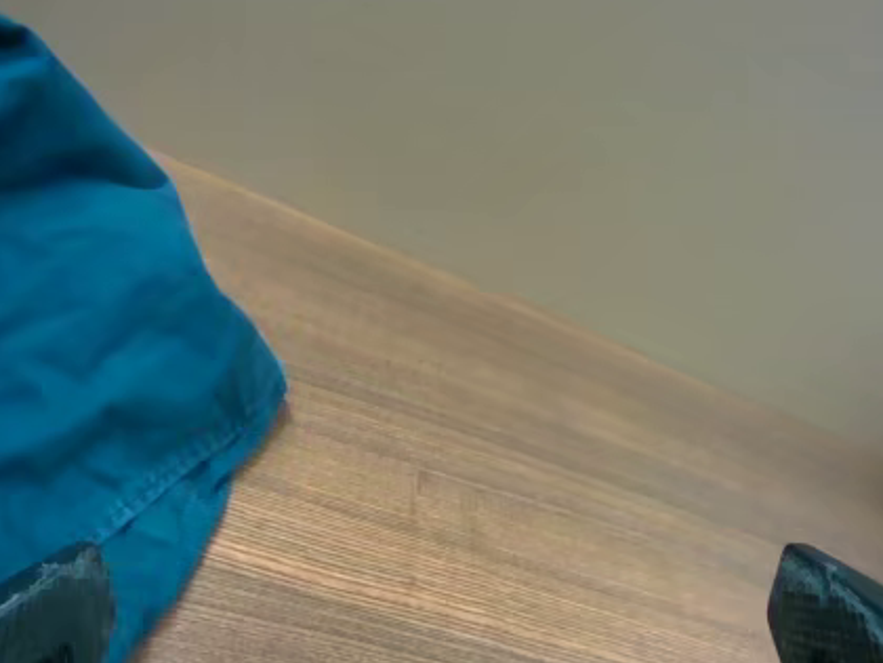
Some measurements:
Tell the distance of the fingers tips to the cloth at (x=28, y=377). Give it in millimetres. 228 millimetres, roughly.
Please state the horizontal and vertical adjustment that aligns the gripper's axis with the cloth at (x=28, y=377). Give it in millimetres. It's 159 millimetres to the left and 56 millimetres down.
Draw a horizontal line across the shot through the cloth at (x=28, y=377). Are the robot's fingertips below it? Yes.
